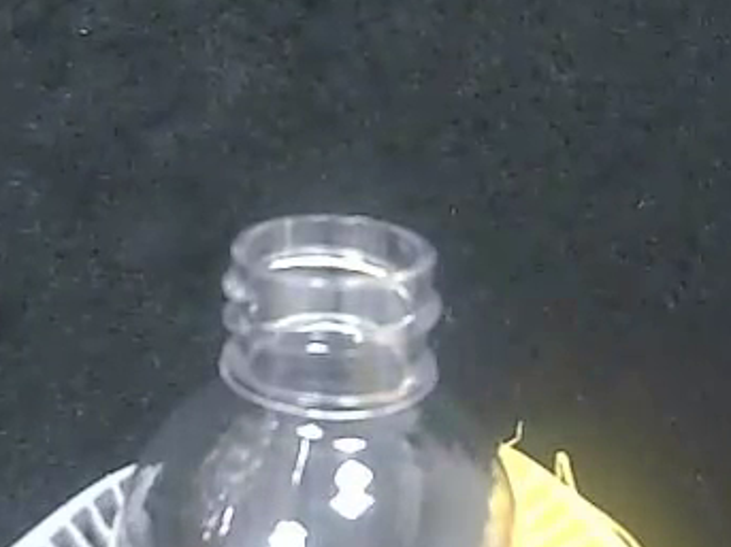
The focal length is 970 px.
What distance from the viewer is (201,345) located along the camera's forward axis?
0.615ft

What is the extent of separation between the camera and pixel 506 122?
8.91 inches

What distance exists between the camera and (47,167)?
190 millimetres

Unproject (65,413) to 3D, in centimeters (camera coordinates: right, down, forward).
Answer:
(-5.6, 2.6, 17.6)

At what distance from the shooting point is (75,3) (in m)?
0.204

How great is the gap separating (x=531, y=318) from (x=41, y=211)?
0.104 meters

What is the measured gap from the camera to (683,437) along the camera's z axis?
214 millimetres

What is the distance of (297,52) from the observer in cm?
21.6

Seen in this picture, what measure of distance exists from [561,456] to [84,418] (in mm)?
98

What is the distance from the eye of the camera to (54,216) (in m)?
0.188

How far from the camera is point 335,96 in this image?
0.215 metres

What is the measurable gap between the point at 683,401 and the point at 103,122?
0.452 feet

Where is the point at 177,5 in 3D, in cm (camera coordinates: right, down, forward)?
(-4.0, -5.7, 21.0)

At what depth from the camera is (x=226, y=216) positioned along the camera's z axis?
0.650 feet

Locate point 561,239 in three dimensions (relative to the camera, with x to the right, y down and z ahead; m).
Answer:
(0.044, -0.007, 0.221)

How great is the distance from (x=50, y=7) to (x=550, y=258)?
0.119 meters

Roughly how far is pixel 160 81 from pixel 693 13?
0.136 metres
